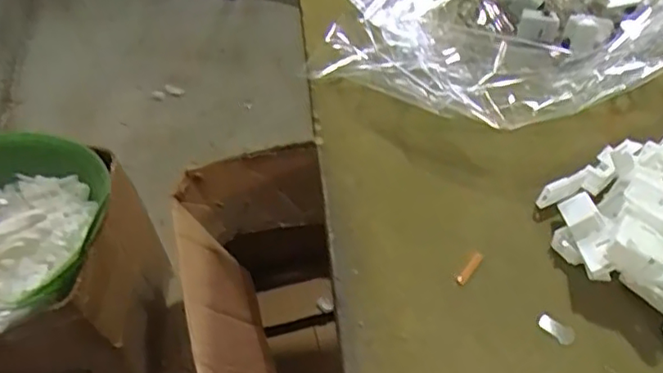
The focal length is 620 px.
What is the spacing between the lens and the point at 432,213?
35.1 centimetres

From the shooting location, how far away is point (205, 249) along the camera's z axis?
88.0cm

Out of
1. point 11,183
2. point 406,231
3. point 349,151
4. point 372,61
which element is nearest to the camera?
point 406,231

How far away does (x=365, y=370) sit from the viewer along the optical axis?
0.293 meters

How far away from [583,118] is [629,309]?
0.142 metres

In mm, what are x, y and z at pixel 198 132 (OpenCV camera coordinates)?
(-324, -133, 1510)

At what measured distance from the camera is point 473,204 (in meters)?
0.357

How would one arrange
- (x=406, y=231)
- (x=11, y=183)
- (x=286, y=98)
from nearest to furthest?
(x=406, y=231) → (x=11, y=183) → (x=286, y=98)

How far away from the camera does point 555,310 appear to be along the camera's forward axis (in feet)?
1.025

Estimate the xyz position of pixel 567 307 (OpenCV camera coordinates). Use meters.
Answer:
(0.120, 0.061, 0.314)

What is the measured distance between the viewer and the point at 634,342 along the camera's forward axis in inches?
11.69

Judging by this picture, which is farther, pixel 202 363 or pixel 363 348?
pixel 202 363

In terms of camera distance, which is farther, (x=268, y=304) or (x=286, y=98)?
(x=286, y=98)

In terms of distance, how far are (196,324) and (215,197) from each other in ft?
0.792

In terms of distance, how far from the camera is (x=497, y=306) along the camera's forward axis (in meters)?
0.315

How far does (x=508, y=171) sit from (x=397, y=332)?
0.429ft

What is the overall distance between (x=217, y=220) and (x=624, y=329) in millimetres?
749

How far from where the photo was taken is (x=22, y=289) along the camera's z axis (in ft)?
2.686

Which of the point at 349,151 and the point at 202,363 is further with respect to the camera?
the point at 202,363

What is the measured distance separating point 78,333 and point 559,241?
2.286 ft

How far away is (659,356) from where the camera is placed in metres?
0.290

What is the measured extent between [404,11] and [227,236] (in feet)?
2.142

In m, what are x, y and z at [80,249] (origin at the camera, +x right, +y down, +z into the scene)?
(-0.341, 0.086, 0.842)
